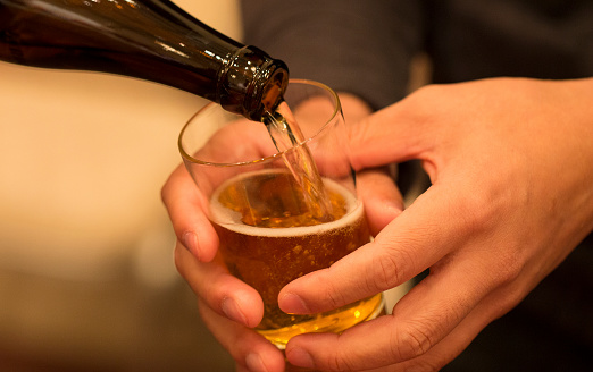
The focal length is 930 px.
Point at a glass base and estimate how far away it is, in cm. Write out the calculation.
Position in the image: (330, 321)
Endpoints: (266, 338), (384, 304)
Size in pixels = √((384 − 266)² + (338 − 304)²) = 123 px
Real size ≈ 5.0 cm
Distance = focal length × real size / size in pixels = 930 × 5.0 / 123 = 37.8 cm
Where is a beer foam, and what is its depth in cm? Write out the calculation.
Position in the image: (281, 231)
Endpoints: (210, 213), (362, 212)
Size in pixels = √((362 − 210)² + (213 − 212)²) = 152 px
Real size ≈ 6.0 cm
Distance = focal length × real size / size in pixels = 930 × 6.0 / 152 = 36.7 cm
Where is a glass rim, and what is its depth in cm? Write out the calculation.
Position in the image: (268, 157)
Endpoints: (182, 154), (341, 106)
Size in pixels = √((341 − 182)² + (154 − 106)²) = 166 px
Real size ≈ 6.5 cm
Distance = focal length × real size / size in pixels = 930 × 6.5 / 166 = 36.4 cm
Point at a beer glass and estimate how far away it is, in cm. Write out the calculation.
Position in the image: (281, 202)
Endpoints: (258, 123), (319, 331)
Size in pixels = √((319 − 258)² + (331 − 123)²) = 217 px
Real size ≈ 8.4 cm
Distance = focal length × real size / size in pixels = 930 × 8.4 / 217 = 36.0 cm
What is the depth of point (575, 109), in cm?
39.4
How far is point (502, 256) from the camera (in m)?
0.366
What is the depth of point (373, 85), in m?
0.489
